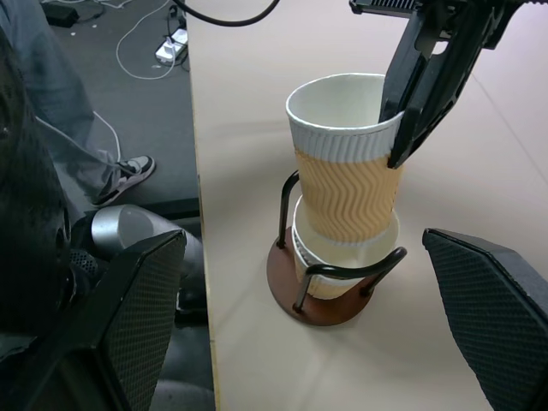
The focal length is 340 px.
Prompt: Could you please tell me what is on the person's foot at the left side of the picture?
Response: A shoe

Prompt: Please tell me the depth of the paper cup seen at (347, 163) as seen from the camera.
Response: approx. 16.6 centimetres

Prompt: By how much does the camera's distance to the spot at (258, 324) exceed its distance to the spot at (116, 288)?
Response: approx. 24.1 centimetres

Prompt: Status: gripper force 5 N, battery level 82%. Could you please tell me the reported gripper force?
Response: 5 N

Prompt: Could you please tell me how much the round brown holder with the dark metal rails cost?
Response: I'm sorry, but the holder's price can't be told from the photo.

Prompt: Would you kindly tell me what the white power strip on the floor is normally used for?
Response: Plugging in several electrical devices

